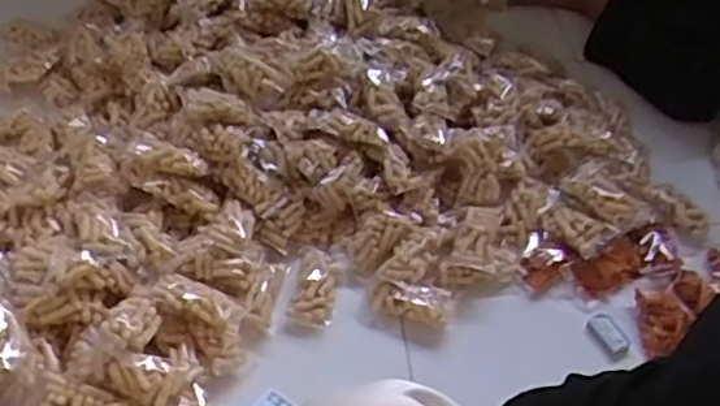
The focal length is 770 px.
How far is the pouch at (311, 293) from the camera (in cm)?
98.3
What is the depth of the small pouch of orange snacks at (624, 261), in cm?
105.3
